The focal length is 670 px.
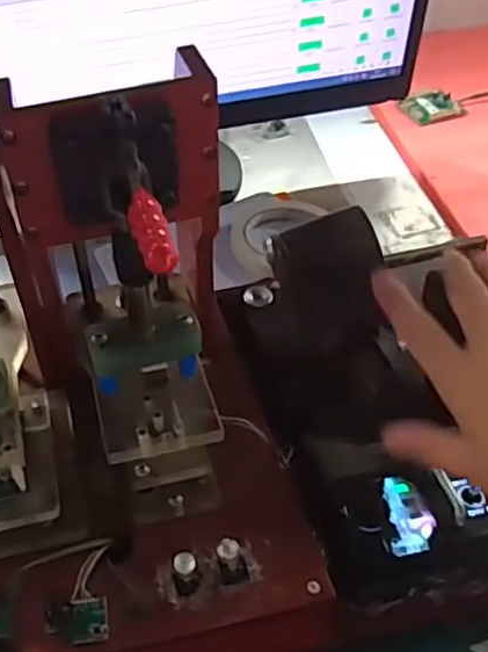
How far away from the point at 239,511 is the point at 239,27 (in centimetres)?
43.0

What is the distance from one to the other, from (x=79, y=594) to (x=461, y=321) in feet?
0.78

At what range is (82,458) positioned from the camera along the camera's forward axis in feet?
1.33

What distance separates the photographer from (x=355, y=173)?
70.5 cm

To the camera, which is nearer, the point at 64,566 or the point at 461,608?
the point at 64,566

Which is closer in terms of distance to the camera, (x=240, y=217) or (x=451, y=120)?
(x=240, y=217)

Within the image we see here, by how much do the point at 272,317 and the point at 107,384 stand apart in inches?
6.52

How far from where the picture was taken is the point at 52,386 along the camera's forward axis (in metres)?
0.42

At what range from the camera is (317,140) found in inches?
29.14

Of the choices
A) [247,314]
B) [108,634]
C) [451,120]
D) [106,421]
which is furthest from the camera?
[451,120]

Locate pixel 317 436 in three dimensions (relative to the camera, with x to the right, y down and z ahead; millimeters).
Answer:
(44, 71, 437)

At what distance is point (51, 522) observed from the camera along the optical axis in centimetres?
36.7

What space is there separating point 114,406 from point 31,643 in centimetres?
13.0

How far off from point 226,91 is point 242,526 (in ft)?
1.40

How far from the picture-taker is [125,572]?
35.2 cm

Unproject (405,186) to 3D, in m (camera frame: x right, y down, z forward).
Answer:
(0.153, -0.137, 0.685)

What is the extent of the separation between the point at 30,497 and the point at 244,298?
0.22 metres

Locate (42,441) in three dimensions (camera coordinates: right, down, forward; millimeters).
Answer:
(-123, 71, 391)

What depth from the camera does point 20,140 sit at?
0.30 m

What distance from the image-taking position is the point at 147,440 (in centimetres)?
37.0

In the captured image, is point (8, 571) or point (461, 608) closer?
point (8, 571)

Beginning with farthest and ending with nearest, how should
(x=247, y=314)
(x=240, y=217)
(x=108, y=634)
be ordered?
(x=240, y=217), (x=247, y=314), (x=108, y=634)

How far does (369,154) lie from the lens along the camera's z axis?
72.2cm
